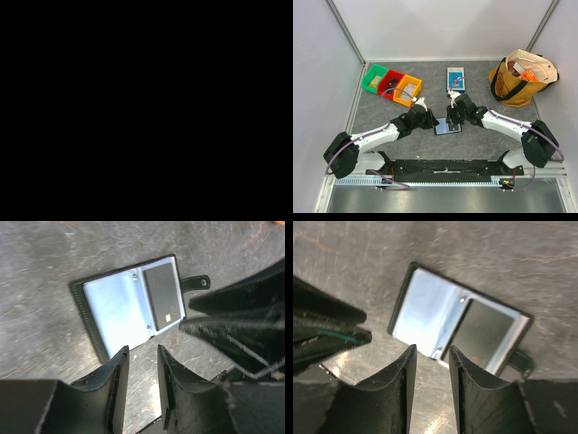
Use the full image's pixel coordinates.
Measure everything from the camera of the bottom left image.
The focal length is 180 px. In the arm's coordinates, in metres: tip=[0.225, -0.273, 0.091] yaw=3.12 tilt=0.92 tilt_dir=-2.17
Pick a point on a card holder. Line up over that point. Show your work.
Card holder: at (113, 307)
Going straight down, the gripper lands at: (107, 337)
Error right in the picture: about 0.009 m
Error up in the picture: about 0.035 m
Picture right, in the arm's axes = (cos(yaw), sin(yaw)) = (cos(3.12), sin(3.12)) = (-1.000, 0.022)
Picture up, in the arm's axes = (-sin(yaw), cos(yaw)) = (-0.022, -1.000)
Move = error right * picture right + error up * picture up = 0.009 * (-1.000, 0.022) + 0.035 * (-0.022, -1.000) = (-0.010, -0.035) m
Target = tip + move = (0.225, -0.273) + (-0.010, -0.035) = (0.215, -0.308) m
Length of the move = sqrt((-0.010)^2 + (-0.035)^2) = 0.036 m
Lined up before the move (within 0.02 m)? 0.036 >= 0.02, so no
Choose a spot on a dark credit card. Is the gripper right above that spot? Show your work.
Dark credit card: at (163, 297)
Going straight down, the gripper lands at: (107, 337)
Error right in the picture: about 0.085 m
Error up in the picture: about 0.048 m
Picture right, in the arm's axes = (cos(yaw), sin(yaw)) = (cos(3.12), sin(3.12)) = (-1.000, 0.022)
Picture up, in the arm's axes = (-sin(yaw), cos(yaw)) = (-0.022, -1.000)
Move = error right * picture right + error up * picture up = 0.085 * (-1.000, 0.022) + 0.048 * (-0.022, -1.000) = (-0.086, -0.046) m
Target = tip + move = (0.225, -0.273) + (-0.086, -0.046) = (0.139, -0.319) m
Length of the move = sqrt((-0.086)^2 + (-0.046)^2) = 0.098 m
Lined up (within 0.02 m)? 0.098 >= 0.02, so no
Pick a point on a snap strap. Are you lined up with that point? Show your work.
Snap strap: at (198, 282)
Going straight down, the gripper lands at: (107, 337)
Error right in the picture: about 0.139 m
Error up in the picture: about 0.071 m
Picture right, in the arm's axes = (cos(yaw), sin(yaw)) = (cos(3.12), sin(3.12)) = (-1.000, 0.022)
Picture up, in the arm's axes = (-sin(yaw), cos(yaw)) = (-0.022, -1.000)
Move = error right * picture right + error up * picture up = 0.139 * (-1.000, 0.022) + 0.071 * (-0.022, -1.000) = (-0.141, -0.068) m
Target = tip + move = (0.225, -0.273) + (-0.141, -0.068) = (0.084, -0.341) m
Length of the move = sqrt((-0.141)^2 + (-0.068)^2) = 0.157 m
Lined up (within 0.02 m)? 0.157 >= 0.02, so no
